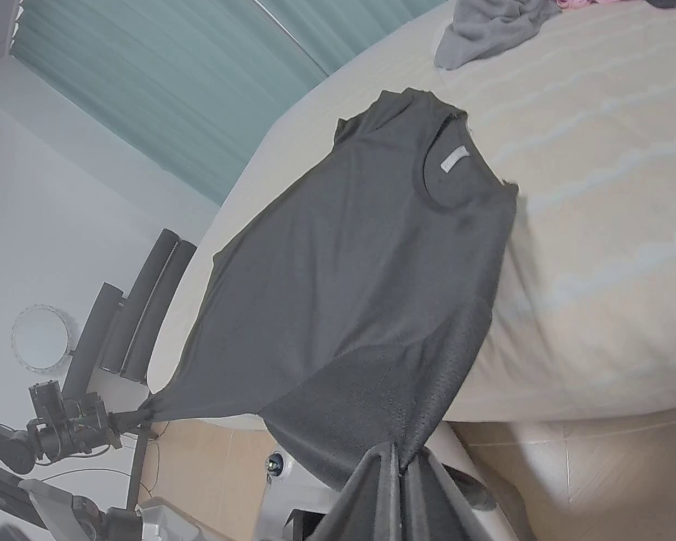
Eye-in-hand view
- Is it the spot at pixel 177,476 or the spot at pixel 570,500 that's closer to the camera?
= spot at pixel 570,500
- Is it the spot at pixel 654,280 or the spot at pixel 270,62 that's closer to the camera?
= spot at pixel 654,280
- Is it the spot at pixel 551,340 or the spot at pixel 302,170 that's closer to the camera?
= spot at pixel 551,340
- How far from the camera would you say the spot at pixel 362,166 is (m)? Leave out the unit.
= 0.404
